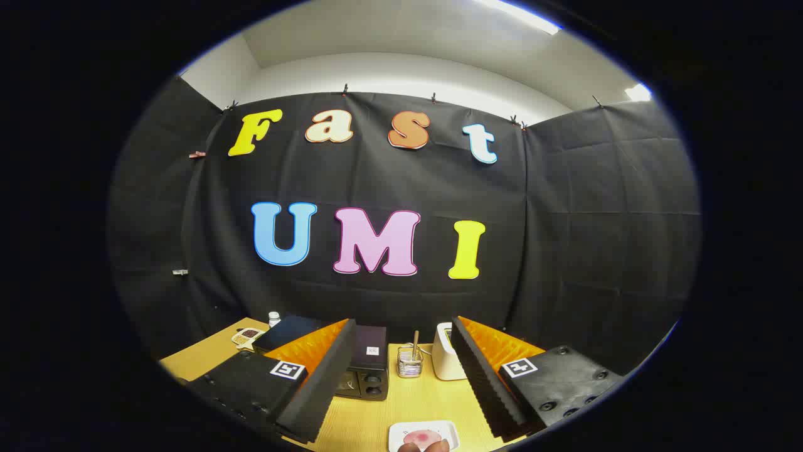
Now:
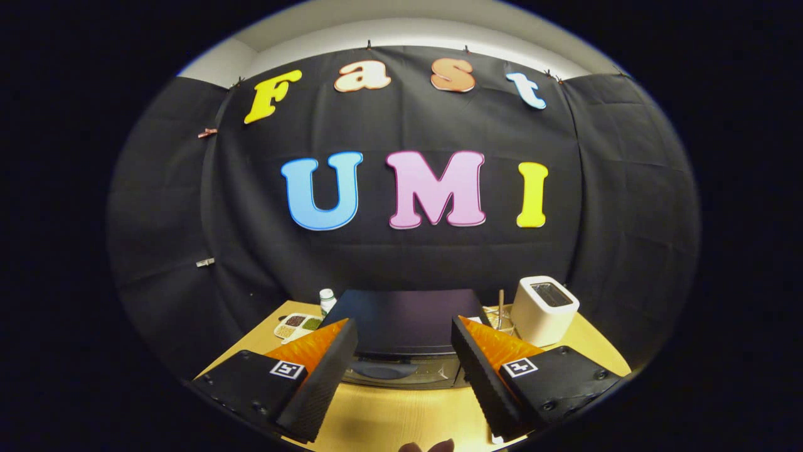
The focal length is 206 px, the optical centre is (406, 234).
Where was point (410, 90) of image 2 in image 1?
[367, 145]
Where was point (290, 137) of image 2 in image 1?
[263, 178]
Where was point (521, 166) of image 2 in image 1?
[456, 224]
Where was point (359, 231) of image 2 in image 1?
[309, 270]
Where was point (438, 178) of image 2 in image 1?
[376, 234]
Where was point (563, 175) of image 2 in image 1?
[502, 230]
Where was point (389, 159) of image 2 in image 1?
[337, 214]
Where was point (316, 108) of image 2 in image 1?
[287, 154]
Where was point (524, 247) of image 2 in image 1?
[455, 295]
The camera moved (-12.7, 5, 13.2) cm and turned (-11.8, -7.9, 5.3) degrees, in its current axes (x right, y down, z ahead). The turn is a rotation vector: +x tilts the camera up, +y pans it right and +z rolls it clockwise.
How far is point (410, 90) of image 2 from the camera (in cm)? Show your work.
Same point in image 1: (367, 145)
Lens distortion: too large to triangulate
Depth by eye: about 60.1 cm
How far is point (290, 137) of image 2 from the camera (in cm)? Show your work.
Same point in image 1: (263, 178)
Lens distortion: too large to triangulate
Depth by eye: about 62.6 cm
